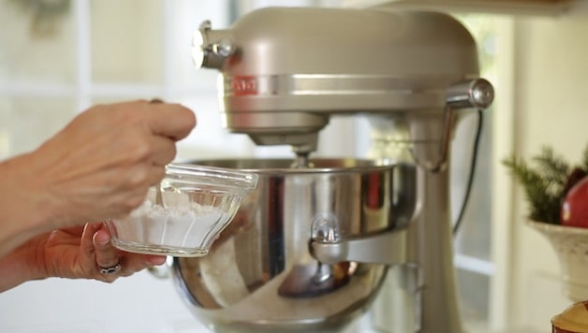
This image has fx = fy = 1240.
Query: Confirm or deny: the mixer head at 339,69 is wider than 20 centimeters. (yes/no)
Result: No
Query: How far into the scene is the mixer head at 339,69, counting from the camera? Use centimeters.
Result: ~121 centimeters
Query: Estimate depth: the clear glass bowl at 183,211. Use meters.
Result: ~0.97 meters
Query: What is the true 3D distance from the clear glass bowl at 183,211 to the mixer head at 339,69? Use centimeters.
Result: ~30 centimeters
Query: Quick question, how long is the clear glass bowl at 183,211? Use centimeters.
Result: ~13 centimeters
